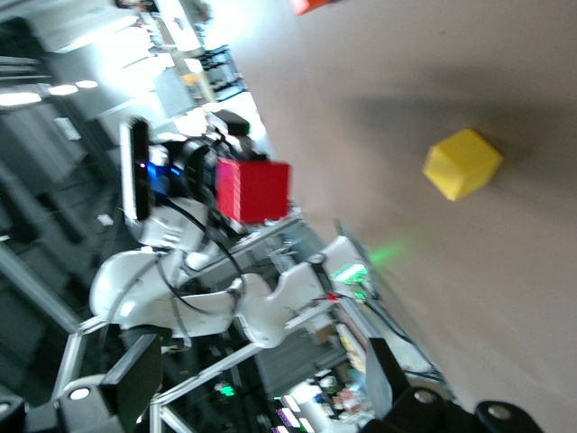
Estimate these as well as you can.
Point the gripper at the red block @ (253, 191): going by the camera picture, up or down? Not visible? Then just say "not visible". up
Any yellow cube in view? yes
